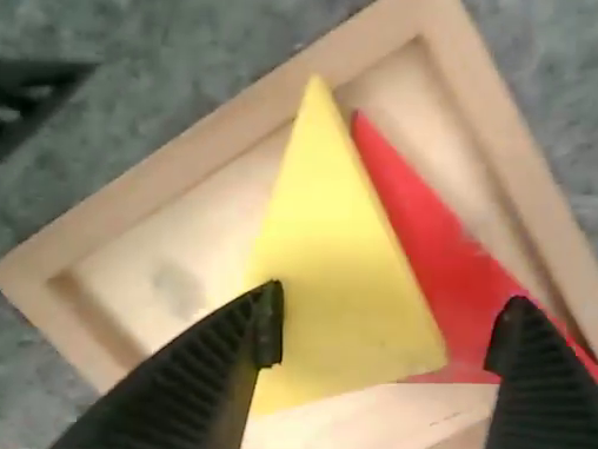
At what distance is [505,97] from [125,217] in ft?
0.286

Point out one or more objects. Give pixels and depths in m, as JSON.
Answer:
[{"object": "yellow triangle", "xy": [332, 251], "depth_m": 0.120}, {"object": "red triangle", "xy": [444, 263], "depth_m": 0.124}, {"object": "square wooden tray", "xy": [203, 165], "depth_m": 0.118}]

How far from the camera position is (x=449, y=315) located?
0.424ft

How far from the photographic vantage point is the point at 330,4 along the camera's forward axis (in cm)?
10.8

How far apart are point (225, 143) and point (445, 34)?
0.168ft

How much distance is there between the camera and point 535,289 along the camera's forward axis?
5.22 inches

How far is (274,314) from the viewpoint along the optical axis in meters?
0.117

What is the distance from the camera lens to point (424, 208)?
12.0 cm

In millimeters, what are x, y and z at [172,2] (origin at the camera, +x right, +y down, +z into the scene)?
(-26, -45, 109)

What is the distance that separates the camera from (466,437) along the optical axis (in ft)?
0.479

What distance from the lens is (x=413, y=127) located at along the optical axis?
0.385 ft

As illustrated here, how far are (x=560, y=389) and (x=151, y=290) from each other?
0.092m

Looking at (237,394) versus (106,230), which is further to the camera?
(106,230)

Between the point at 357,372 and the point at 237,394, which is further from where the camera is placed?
the point at 357,372

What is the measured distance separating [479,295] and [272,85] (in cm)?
6.9

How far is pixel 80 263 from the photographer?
129 millimetres

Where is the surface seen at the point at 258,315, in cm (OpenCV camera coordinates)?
(-0.9, 1.9, 11.3)
